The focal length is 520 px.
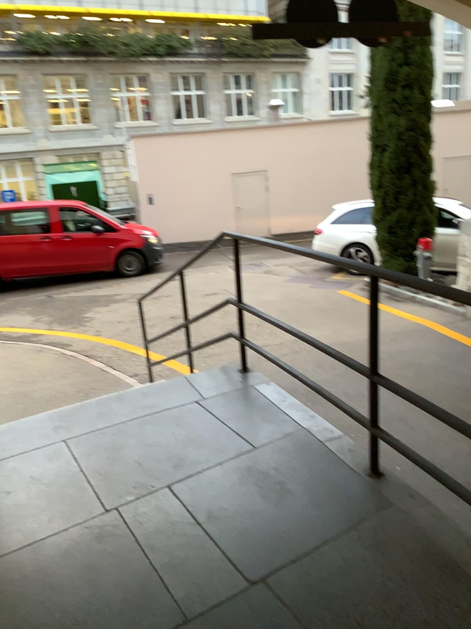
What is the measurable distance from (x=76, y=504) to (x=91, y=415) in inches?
32.5

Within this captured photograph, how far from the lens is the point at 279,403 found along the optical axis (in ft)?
9.79

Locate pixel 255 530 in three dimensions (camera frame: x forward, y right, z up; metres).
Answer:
(2.00, 0.08, -0.86)

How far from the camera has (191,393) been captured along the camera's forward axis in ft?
10.6

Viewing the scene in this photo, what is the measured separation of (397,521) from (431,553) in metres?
0.18

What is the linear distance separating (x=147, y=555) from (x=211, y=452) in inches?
27.9

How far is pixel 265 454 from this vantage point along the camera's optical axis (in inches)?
99.1

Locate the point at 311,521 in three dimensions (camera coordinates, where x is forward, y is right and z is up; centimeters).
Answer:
(203, 30, -83)

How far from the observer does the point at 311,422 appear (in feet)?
9.02

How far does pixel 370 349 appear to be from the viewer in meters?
2.13

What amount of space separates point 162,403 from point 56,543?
1.18 m

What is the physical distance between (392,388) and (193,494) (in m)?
0.96

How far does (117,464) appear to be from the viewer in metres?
2.52

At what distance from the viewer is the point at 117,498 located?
7.41ft

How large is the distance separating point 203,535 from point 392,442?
0.84m

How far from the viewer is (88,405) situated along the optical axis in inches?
123

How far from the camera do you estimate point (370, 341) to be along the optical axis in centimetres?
214

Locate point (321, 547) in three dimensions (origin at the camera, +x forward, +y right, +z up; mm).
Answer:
(1892, 317, -874)
